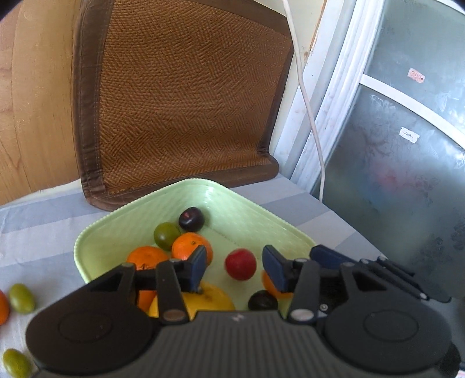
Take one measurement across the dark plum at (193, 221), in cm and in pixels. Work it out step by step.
Real span ≈ 2.7 cm
Opposite edges: (182, 212), (201, 228)
Apparent span = sqrt((201 - 182)^2 + (228 - 212)^2) = 25 px
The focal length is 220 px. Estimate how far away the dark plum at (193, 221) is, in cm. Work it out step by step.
Depth = focal length * real span / apparent span = 220 * 2.7 / 25 = 23.8 cm
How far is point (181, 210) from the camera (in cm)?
23.9
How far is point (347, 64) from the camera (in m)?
0.340
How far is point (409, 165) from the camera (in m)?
0.310
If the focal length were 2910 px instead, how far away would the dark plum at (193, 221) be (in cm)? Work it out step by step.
Depth = focal length * real span / apparent span = 2910 * 2.7 / 25 = 314.3 cm
